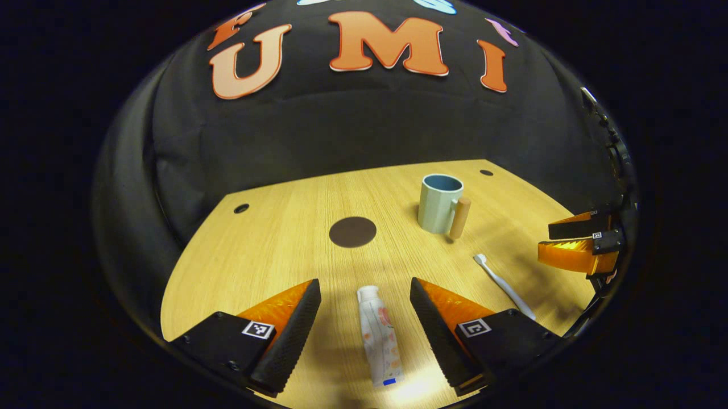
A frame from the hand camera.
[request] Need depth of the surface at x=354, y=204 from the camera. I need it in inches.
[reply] 15 inches
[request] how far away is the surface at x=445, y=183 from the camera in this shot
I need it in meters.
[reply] 0.28 meters
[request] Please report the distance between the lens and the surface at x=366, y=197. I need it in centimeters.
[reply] 39 centimeters
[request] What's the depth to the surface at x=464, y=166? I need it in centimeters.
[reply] 54 centimeters
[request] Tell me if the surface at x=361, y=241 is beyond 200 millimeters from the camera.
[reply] yes
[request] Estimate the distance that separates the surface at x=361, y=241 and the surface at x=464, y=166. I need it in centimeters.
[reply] 49 centimeters
